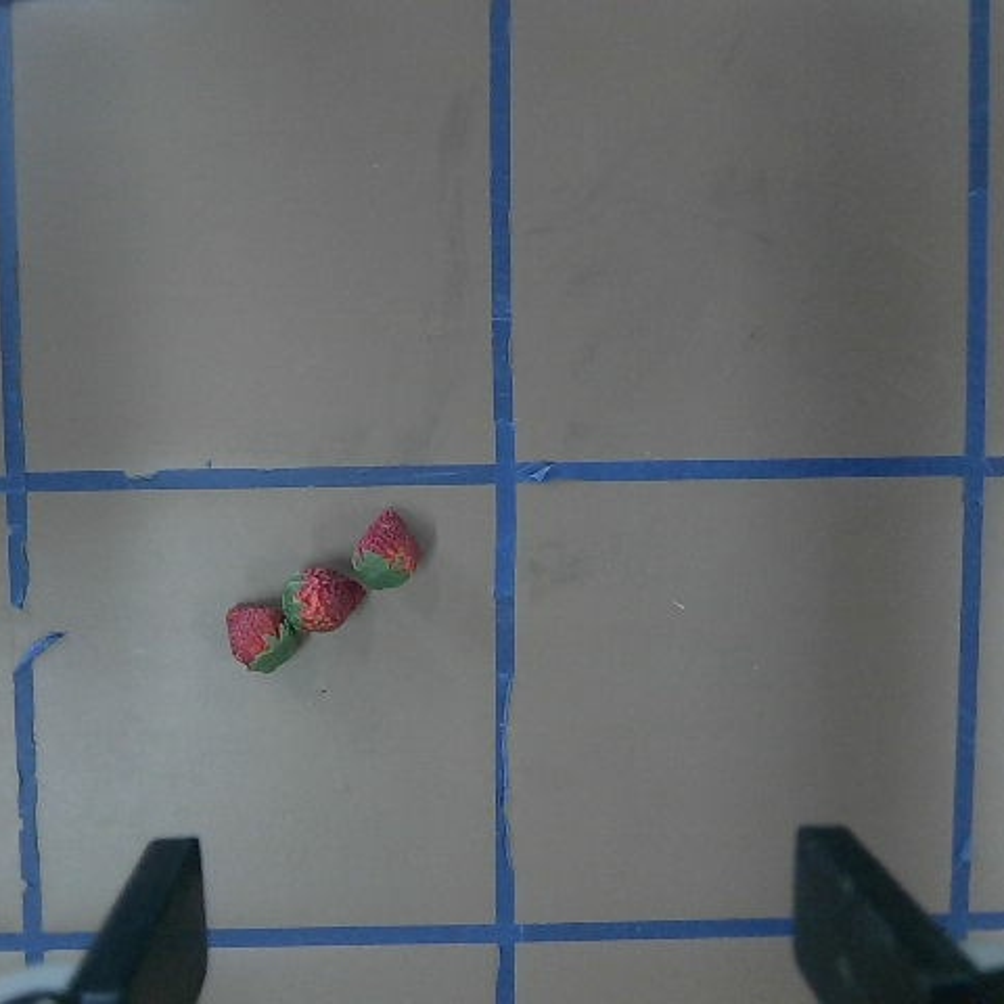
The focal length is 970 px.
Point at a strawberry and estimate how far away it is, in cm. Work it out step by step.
Position in the image: (385, 555)
Opposite edges: (362, 578), (409, 531)
Apparent size = √((409 − 362)² + (578 − 531)²) = 66 px
True size ≈ 3.2 cm
Distance from the camera = focal length × true size / apparent size = 970 × 3.2 / 66 = 47.0 cm
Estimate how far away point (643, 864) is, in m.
0.501
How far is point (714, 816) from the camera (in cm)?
49.9
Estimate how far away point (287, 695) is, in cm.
49.3
